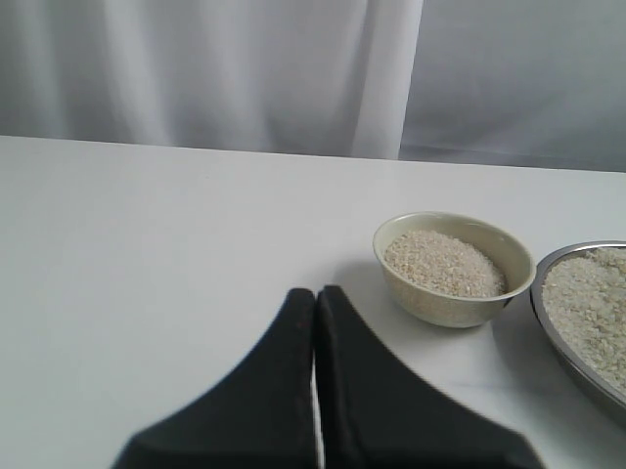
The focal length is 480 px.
From the lens, point x=26, y=191 is about 55.6 cm away.
The distance between the lens and point x=272, y=45 is 65.0 cm.
From the viewpoint of this photo, point x=65, y=140 is 69.3 cm away.
The distance from the camera to point x=618, y=121 comes out to 71.3 cm.
